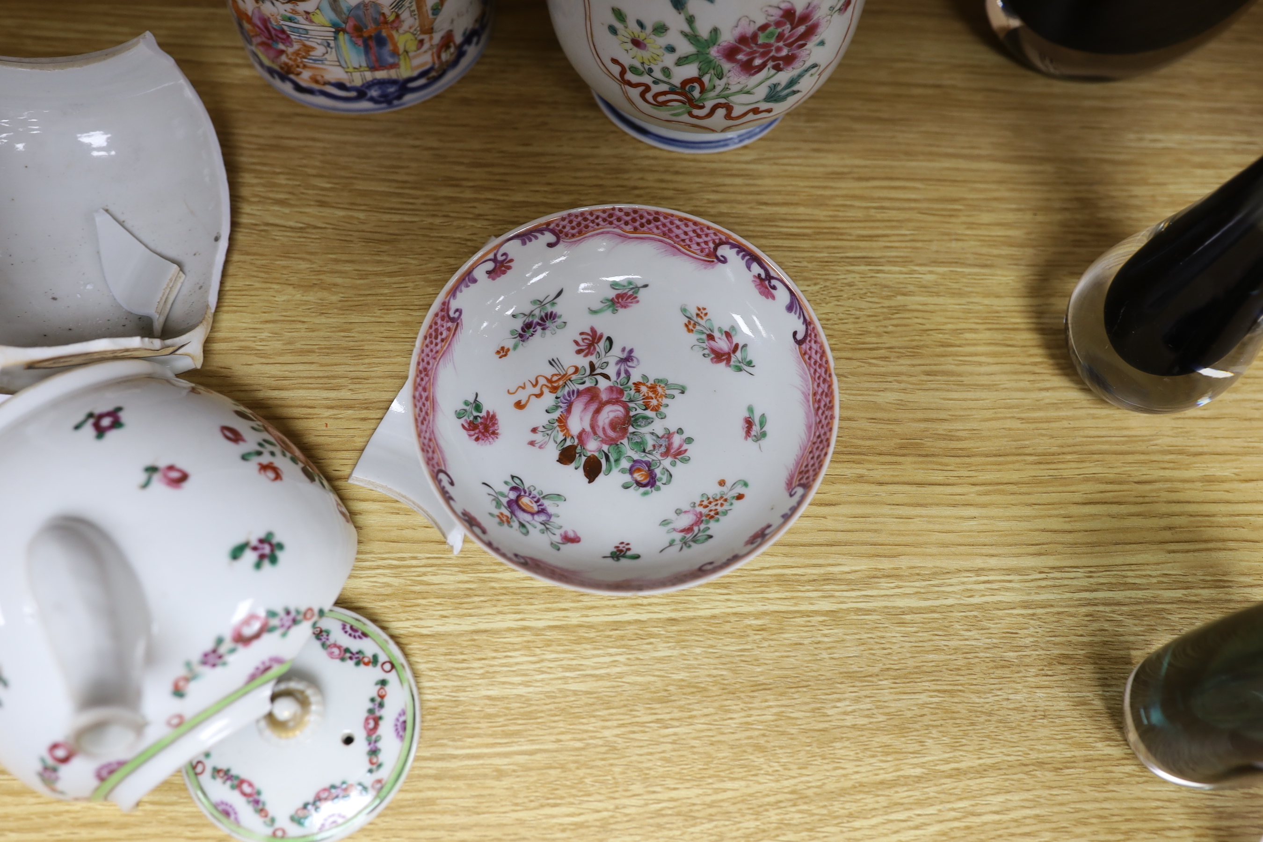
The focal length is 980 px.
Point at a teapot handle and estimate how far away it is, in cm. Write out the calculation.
Location: (92, 629)
Edges: (67, 518), (120, 752)
Size in the image = sqrt((120 - 67)**2 + (752 - 518)**2) = 240 px
True size ~ 6.3 cm
Depth = focal length * true size / size in the image = 980 * 6.3 / 240 = 25.7 cm
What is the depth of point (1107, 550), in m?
0.37
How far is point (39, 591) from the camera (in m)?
0.25
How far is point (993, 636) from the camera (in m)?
0.36
